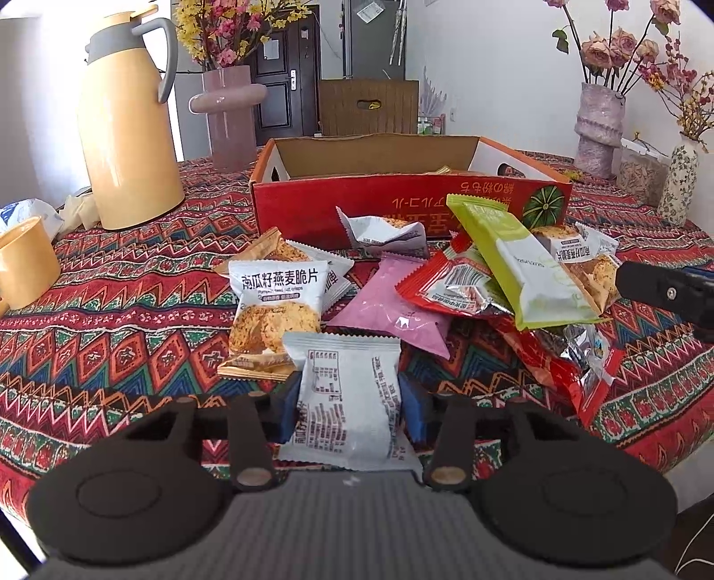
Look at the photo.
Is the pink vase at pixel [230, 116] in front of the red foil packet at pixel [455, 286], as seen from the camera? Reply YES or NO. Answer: NO
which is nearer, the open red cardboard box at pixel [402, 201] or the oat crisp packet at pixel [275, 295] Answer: the oat crisp packet
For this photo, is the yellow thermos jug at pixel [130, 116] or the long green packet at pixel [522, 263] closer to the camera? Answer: the long green packet
